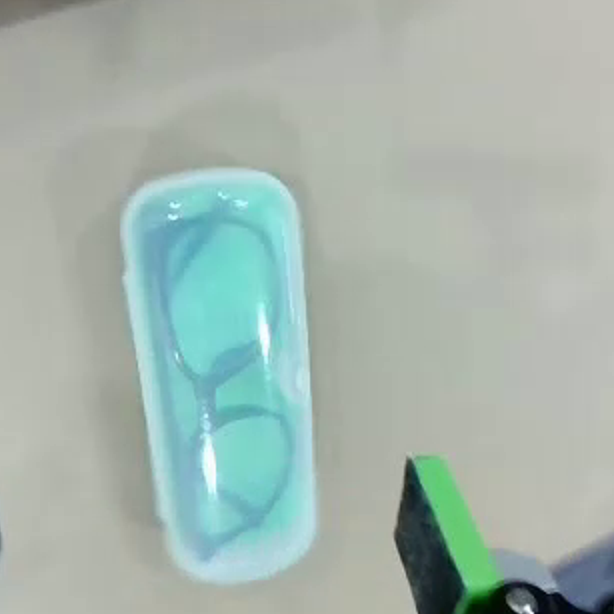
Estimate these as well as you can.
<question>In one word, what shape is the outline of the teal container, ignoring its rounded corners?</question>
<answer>Rectangle</answer>
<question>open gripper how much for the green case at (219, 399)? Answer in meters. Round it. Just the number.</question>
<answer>0.06</answer>
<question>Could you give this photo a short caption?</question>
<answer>Eyewear in a translucent case</answer>
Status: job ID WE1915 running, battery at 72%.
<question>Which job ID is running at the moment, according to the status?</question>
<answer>The running job ID is WE1915.</answer>
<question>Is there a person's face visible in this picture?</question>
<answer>No, there isn't a face anywhere in view.</answer>
